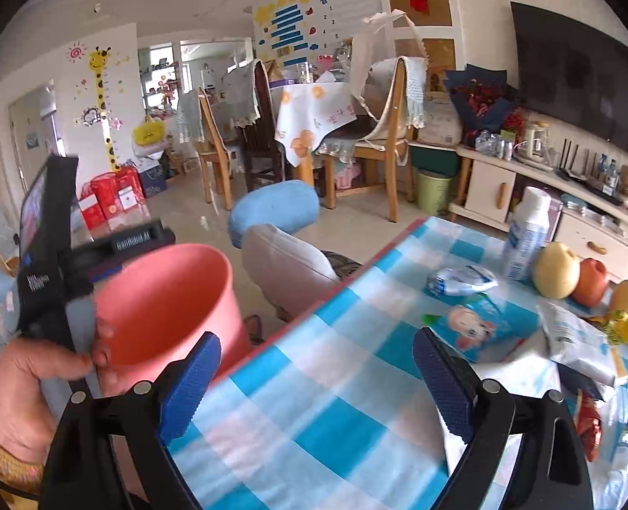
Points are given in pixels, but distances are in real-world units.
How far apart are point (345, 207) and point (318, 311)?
4.552 feet

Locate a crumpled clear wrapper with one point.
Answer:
[461, 280]

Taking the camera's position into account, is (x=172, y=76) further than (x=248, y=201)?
Yes

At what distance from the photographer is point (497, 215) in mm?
1096

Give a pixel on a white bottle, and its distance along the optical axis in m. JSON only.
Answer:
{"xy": [527, 236], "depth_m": 0.255}

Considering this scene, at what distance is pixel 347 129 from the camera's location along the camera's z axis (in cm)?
133.2

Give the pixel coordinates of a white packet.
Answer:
(577, 341)

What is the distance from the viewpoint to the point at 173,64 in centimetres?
274.1

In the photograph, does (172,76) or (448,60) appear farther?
(172,76)

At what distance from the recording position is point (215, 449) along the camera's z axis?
157mm

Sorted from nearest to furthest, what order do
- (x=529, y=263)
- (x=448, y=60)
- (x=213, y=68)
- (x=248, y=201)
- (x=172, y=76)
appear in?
(x=529, y=263) < (x=248, y=201) < (x=448, y=60) < (x=172, y=76) < (x=213, y=68)

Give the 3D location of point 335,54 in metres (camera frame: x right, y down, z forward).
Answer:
(0.137, -1.331, 1.330)

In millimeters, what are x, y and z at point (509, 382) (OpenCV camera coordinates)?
(161, 103, 147)

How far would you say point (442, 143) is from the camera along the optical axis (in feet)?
4.063

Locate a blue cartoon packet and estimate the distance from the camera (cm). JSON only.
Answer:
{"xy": [480, 325], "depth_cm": 20.8}

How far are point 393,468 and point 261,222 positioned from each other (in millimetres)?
535

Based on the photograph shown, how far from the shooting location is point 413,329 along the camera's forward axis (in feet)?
0.835

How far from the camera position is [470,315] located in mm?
222

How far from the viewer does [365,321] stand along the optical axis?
0.270 meters

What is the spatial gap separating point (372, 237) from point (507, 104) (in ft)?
3.438

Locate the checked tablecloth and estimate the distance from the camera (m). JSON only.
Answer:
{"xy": [320, 409], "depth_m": 0.191}

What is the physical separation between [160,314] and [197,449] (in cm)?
25.0
